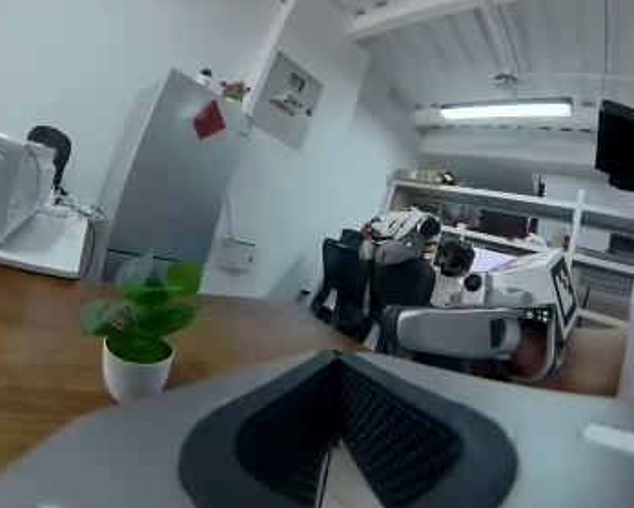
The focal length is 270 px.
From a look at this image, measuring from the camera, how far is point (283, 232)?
2056mm

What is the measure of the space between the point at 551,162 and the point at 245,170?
9.981 ft

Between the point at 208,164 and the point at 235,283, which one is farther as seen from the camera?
the point at 235,283

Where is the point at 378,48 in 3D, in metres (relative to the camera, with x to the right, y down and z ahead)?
(0.563, -1.921, 2.109)

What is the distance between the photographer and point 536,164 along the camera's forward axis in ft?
7.95

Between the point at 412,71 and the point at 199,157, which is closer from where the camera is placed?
the point at 199,157

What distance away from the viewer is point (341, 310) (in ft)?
6.46

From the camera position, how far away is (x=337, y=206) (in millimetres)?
2396

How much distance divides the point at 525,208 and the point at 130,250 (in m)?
3.04

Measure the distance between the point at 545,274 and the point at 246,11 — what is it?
2.29m

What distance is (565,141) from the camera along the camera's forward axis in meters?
2.09

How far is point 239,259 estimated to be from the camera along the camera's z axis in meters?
1.86

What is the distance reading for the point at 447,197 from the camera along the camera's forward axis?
2.71 metres

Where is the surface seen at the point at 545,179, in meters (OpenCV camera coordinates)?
(3.781, -1.138, 3.600)

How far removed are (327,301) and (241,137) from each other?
1.31 m

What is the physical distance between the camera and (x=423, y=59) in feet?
6.71

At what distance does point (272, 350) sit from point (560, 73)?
2.75m

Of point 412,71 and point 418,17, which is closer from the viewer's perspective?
point 418,17

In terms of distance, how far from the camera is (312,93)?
1.84 m

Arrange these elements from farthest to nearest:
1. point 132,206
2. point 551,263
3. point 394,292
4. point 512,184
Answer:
point 512,184, point 394,292, point 132,206, point 551,263

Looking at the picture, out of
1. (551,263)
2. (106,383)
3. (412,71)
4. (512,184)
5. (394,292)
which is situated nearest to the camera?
(551,263)

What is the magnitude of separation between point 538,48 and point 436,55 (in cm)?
87.5

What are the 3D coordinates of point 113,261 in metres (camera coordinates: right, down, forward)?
(-0.865, 0.051, 1.044)
